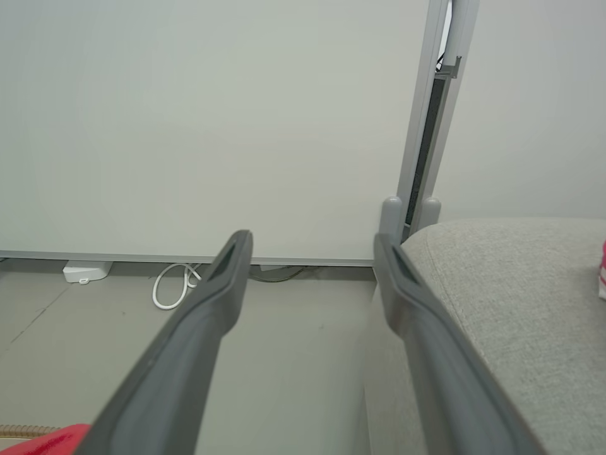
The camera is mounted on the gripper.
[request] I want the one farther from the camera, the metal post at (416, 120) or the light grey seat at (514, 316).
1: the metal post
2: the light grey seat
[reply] 1
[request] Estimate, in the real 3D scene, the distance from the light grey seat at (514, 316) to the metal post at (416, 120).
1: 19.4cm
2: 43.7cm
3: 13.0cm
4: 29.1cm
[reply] 2
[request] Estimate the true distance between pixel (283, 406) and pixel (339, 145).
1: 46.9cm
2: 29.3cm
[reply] 1
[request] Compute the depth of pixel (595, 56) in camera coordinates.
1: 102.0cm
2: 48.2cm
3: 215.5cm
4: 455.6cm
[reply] 2
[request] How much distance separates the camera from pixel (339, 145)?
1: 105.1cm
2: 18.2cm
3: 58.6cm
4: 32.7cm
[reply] 3
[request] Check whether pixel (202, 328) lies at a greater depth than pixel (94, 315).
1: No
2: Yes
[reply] 1
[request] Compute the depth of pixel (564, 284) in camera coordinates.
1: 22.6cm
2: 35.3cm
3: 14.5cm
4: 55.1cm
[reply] 1
